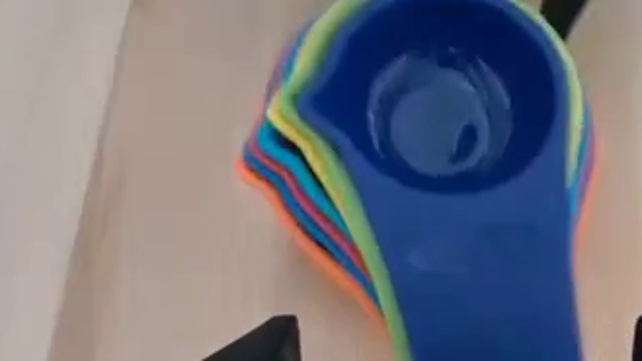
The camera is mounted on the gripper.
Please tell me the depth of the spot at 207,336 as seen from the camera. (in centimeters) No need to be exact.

Roughly 20 centimeters from the viewpoint.

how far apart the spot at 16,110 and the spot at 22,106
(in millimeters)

~2 millimeters

